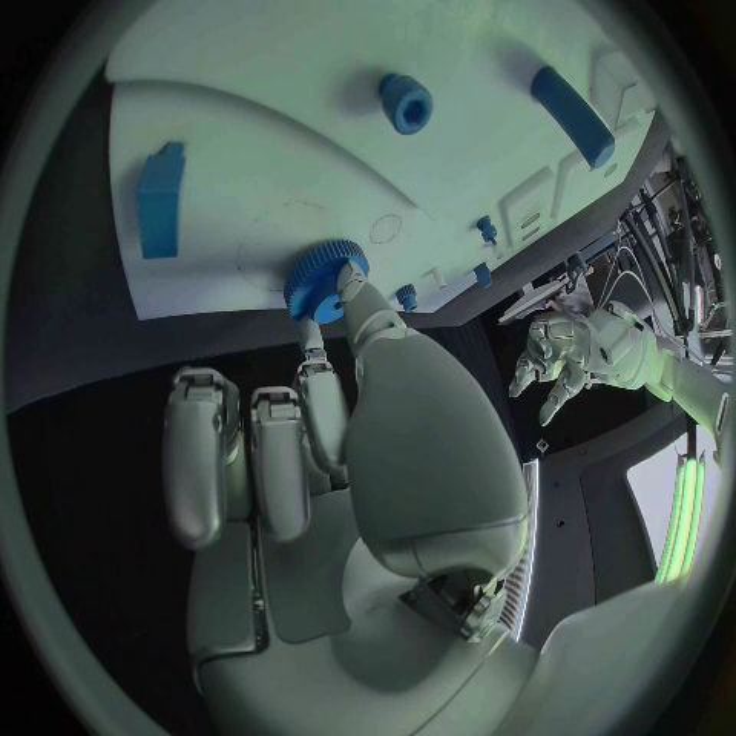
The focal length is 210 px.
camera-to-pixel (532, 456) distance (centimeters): 216.0
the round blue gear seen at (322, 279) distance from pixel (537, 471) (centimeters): 313.0
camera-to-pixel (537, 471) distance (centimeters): 196.0
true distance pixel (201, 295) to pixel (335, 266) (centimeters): 8.6
